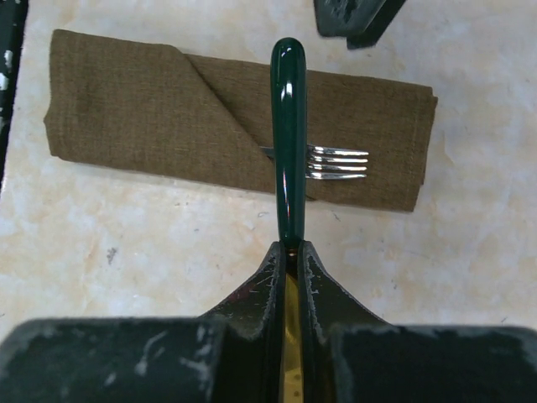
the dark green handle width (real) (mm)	13
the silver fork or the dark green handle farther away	silver fork
